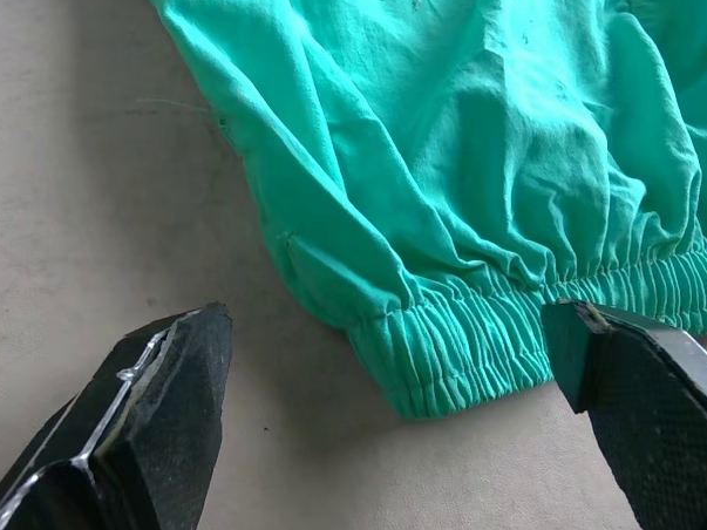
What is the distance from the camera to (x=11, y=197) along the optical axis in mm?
107

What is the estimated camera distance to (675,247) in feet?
0.468

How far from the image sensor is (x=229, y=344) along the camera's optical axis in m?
0.096

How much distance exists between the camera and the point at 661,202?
0.471 ft

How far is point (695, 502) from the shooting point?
0.061 metres

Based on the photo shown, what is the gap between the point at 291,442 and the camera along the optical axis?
108 millimetres

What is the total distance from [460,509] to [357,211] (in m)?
0.080

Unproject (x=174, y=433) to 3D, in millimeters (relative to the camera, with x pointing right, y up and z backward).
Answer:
(-27, -25, -69)

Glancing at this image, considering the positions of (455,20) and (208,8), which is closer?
(208,8)

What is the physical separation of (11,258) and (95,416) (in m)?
0.065

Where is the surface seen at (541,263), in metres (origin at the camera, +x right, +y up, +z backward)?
(0.051, 0.000, -0.124)

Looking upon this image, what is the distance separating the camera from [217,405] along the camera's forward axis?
88 mm

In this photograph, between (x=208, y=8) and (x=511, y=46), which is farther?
(x=511, y=46)

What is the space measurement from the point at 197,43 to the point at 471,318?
9.2 cm

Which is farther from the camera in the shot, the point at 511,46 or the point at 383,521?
the point at 511,46

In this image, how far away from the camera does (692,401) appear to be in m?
0.062

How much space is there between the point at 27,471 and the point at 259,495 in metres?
0.058

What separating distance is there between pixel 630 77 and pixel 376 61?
3.73 inches

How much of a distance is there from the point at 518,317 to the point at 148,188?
0.333ft

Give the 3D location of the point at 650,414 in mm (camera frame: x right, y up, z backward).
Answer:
(46, -23, -71)

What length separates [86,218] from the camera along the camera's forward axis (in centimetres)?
11.1
